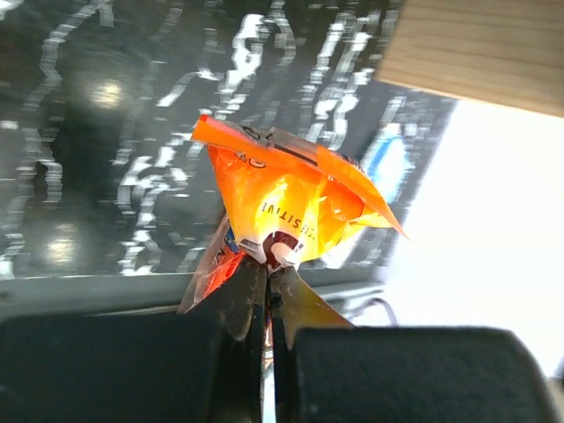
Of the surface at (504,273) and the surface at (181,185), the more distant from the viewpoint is the surface at (504,273).
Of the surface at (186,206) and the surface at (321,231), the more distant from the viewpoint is the surface at (186,206).
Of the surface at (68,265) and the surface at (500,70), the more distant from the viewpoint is the surface at (500,70).
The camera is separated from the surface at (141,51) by 21.5 centimetres.
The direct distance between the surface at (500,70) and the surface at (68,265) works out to 40.4 centimetres.
